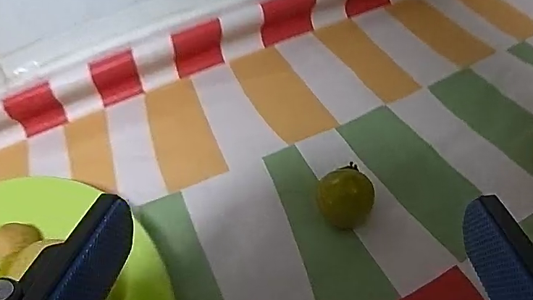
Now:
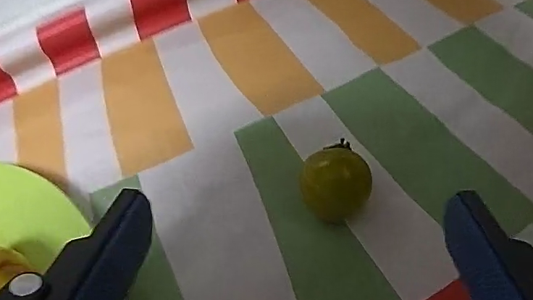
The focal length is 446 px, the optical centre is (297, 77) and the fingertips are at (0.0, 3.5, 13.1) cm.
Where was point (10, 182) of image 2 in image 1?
[65, 195]
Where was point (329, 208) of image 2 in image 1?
[339, 217]
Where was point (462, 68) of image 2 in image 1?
[456, 105]
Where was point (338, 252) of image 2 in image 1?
[346, 252]
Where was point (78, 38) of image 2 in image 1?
[124, 74]
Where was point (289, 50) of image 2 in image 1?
[309, 89]
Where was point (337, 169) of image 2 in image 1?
[346, 186]
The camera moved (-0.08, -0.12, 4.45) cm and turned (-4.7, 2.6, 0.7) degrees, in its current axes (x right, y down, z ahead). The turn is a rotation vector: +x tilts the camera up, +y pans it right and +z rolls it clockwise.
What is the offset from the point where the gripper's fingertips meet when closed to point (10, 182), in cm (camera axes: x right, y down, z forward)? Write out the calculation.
Match in image 1: (65, 195)
Lens distortion: too large to triangulate
Estimated depth ≈ 17.8 cm
Right of the camera ≈ -13.8 cm
Down from the camera ≈ 5.1 cm
From the fingertips = (right, down, depth) - fingertips = (-13.8, 5.1, 17.8) - (0.0, 3.5, 13.1) = (-13.8, 1.6, 4.7) cm
Is that point where the fingertips would close? no
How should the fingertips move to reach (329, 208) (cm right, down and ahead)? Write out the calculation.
Match in image 1: (339, 217)
Lens distortion: small
Without the rotation = (339, 217) rotated by (4.7, -2.6, -0.7) degrees = (319, 177)
Shift in y = 177 - 208 = -31 px
Pixels from centre = 177 - 77 = 100 px
Depth = (focal length · move down - pixels from centre · move ahead) / shift = (446 · (-0.12) - 100 · 4.45) / (-31) = (-53.52 - 445) / (-31) = -498.52 / (-31) = 16.1 cm
Right of the camera ≈ 1.2 cm
Down from the camera ≈ 4.9 cm
From the fingertips = (right, down, depth) - fingertips = (1.2, 4.9, 16.1) - (0.0, 3.5, 13.1) = (1.2, 1.4, 3.0) cm
Is that point where the fingertips would close? no
